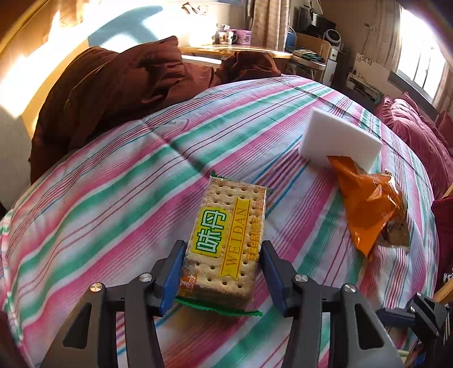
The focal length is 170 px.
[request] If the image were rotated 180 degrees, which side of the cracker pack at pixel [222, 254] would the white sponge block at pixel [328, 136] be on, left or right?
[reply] left
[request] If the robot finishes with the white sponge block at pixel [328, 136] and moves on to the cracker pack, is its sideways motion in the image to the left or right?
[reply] left
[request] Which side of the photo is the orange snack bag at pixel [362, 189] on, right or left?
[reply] right
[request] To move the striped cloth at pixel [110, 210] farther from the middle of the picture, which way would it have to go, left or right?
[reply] left
